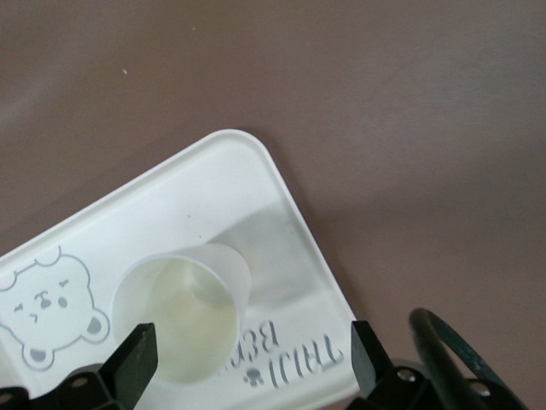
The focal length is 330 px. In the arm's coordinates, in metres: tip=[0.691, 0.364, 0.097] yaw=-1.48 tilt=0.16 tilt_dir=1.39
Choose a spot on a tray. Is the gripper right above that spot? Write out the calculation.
Tray: pixel (281, 213)
Going straight down, the gripper lands at: (278, 274)
Error right in the image ≈ 0.003 m
Error up in the image ≈ 0.047 m
Image right, in the arm's axes = (cos(yaw), sin(yaw)) = (cos(-1.48), sin(-1.48)) = (0.091, -0.996)
Image up, in the arm's axes = (-sin(yaw), cos(yaw)) = (0.996, 0.091)
Move = error right * image right + error up * image up = 0.003 * (0.091, -0.996) + 0.047 * (0.996, 0.091) = (0.047, 0.001) m
Goal = tip + move = (0.691, 0.364) + (0.047, 0.001) = (0.738, 0.365) m
Length of the move = sqrt(0.047^2 + 0.001^2) = 0.047 m
Lined up (within 0.02 m)? 0.047 >= 0.02, so no
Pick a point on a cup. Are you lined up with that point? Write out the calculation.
Cup: pixel (184, 316)
Going straight down, the gripper lands at: (278, 274)
Error right in the image ≈ -0.066 m
Error up in the image ≈ -0.025 m
Image right, in the arm's axes = (cos(yaw), sin(yaw)) = (cos(-1.48), sin(-1.48)) = (0.091, -0.996)
Image up, in the arm's axes = (-sin(yaw), cos(yaw)) = (0.996, 0.091)
Move = error right * image right + error up * image up = -0.066 * (0.091, -0.996) + (-0.025) * (0.996, 0.091) = (-0.031, 0.063) m
Goal = tip + move = (0.691, 0.364) + (-0.031, 0.063) = (0.660, 0.427) m
Length of the move = sqrt((-0.031)^2 + 0.063^2) = 0.070 m
Lined up (within 0.02 m)? 0.070 >= 0.02, so no
